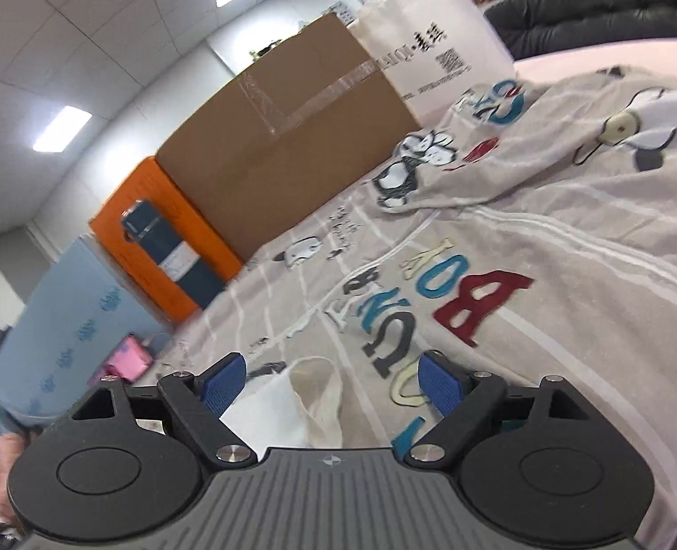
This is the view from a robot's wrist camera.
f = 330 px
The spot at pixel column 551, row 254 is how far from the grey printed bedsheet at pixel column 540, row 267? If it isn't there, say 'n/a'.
9 mm.
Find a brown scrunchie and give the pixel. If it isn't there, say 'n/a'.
n/a
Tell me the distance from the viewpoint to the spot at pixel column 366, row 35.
509 mm.
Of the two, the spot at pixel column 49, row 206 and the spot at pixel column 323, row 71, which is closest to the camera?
The spot at pixel column 323, row 71.
